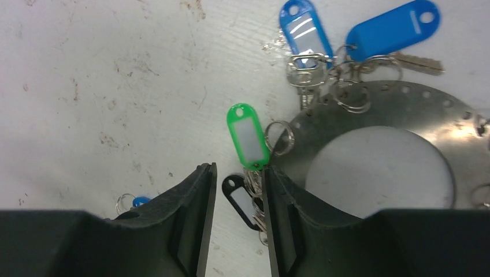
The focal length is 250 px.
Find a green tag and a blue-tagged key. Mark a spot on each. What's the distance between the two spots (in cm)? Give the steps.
Green tag: at (242, 118), depth ≈ 17.7 cm
Blue-tagged key: at (405, 25), depth ≈ 13.6 cm
Difference across the image ≈ 10.2 cm
Depth difference = 17.7 − 13.6 = 4.1 cm
Straight-line distance = √(difference across the image² + depth difference²) = √(10.2² + 4.1²) = 11.0 cm
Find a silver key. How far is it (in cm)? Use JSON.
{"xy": [426, 66], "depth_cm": 13.9}
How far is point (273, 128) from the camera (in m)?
0.173
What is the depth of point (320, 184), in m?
0.171
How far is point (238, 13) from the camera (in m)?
0.163
